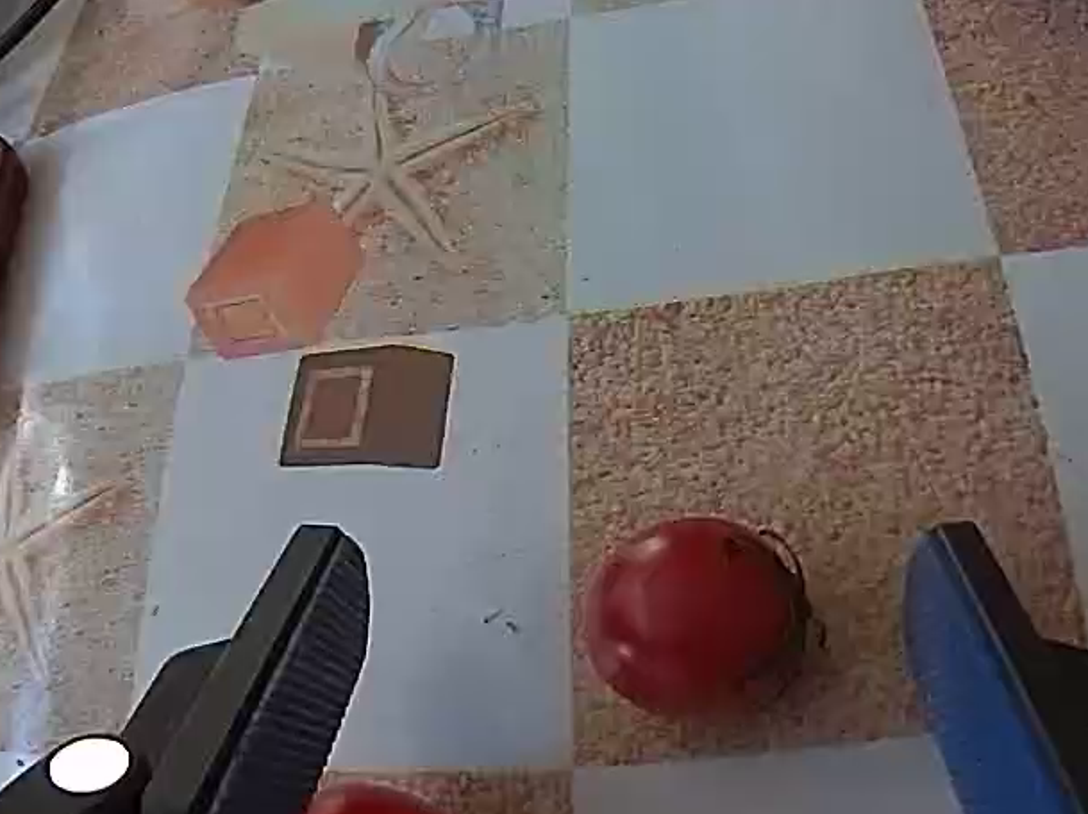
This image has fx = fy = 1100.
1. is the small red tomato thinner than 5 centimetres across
yes
